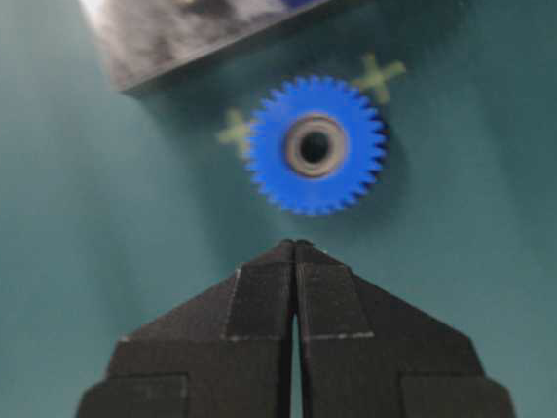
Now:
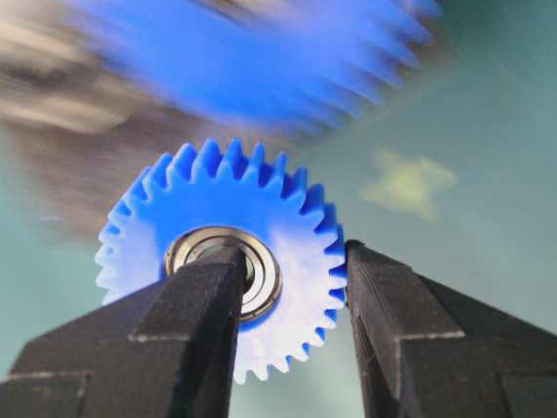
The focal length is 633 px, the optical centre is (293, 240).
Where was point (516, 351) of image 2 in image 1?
on the gripper
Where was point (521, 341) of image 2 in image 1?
on the gripper
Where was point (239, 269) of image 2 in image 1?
moved
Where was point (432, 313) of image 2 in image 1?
on the gripper
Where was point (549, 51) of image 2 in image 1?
out of view
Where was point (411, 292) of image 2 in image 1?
on the gripper
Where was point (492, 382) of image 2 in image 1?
on the gripper
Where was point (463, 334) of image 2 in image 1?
on the gripper
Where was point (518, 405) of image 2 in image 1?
on the gripper
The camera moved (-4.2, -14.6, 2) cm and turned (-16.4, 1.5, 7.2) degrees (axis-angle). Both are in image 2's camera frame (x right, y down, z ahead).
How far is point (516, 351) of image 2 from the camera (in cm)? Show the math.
Same point in image 1: it moves with the camera, so can't triangulate
Estimated depth ≈ 8.7 cm
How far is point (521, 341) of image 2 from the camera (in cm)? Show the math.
Same point in image 1: it moves with the camera, so can't triangulate
Estimated depth ≈ 9.0 cm
